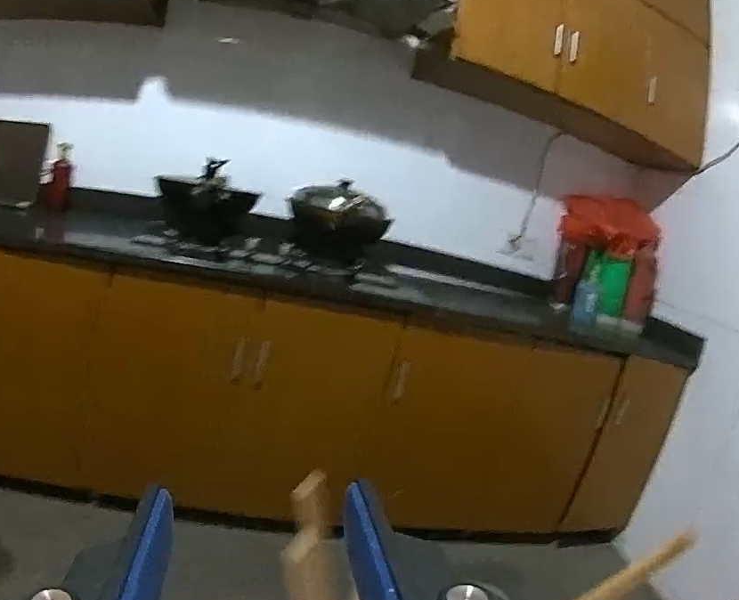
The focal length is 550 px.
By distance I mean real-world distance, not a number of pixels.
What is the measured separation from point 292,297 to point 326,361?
0.636ft

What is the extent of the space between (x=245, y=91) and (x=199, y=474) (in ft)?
4.140

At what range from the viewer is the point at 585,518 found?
1.818m

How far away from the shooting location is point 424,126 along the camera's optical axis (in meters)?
1.955

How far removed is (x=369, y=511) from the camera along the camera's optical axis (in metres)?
0.107

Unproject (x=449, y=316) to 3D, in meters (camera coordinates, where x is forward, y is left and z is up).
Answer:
(1.490, -0.218, -0.042)

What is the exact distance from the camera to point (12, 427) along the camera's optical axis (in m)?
1.248

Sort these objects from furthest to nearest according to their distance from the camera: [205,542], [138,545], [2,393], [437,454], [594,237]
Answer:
1. [594,237]
2. [437,454]
3. [205,542]
4. [2,393]
5. [138,545]

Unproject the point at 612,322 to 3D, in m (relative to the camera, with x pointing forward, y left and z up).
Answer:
(2.011, -0.959, -0.066)

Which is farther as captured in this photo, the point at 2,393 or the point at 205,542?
the point at 205,542

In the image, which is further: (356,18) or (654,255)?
(654,255)

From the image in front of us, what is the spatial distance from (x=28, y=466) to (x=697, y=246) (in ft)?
7.992

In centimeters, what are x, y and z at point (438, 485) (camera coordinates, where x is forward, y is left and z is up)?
(161.1, -22.5, -55.7)

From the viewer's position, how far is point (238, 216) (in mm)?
1529

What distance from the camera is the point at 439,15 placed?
1.532 metres

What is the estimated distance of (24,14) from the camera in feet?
4.754

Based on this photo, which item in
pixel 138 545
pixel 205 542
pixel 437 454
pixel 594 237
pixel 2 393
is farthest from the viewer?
pixel 594 237

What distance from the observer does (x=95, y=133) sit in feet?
5.443

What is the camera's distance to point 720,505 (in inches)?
58.74

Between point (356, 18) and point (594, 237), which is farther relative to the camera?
point (594, 237)

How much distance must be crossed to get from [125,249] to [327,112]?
920 millimetres

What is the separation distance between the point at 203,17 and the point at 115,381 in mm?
1275

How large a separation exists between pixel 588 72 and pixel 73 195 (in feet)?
5.962
